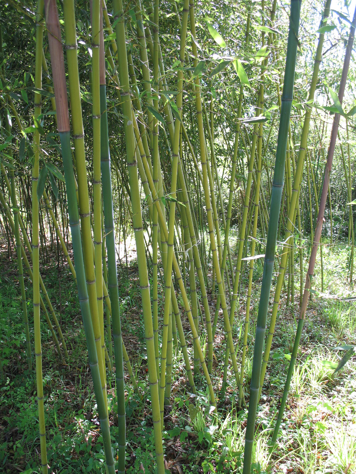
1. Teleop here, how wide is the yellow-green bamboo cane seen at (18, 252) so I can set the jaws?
0.03 metres
